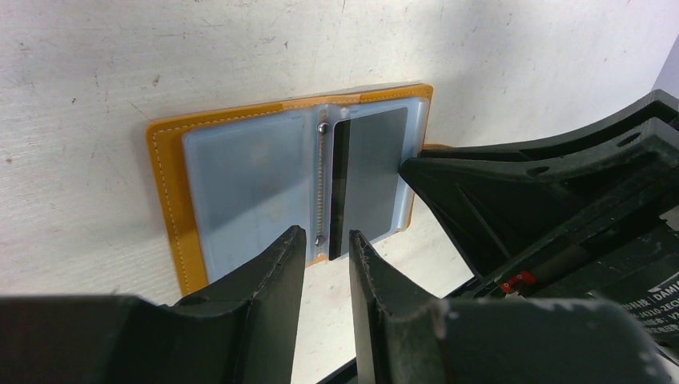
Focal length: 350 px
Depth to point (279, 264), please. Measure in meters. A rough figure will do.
roughly 0.10 meters
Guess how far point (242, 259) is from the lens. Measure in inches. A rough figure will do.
roughly 7 inches
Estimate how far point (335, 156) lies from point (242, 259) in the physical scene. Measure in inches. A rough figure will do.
roughly 3 inches
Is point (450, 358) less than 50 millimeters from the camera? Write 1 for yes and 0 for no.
1
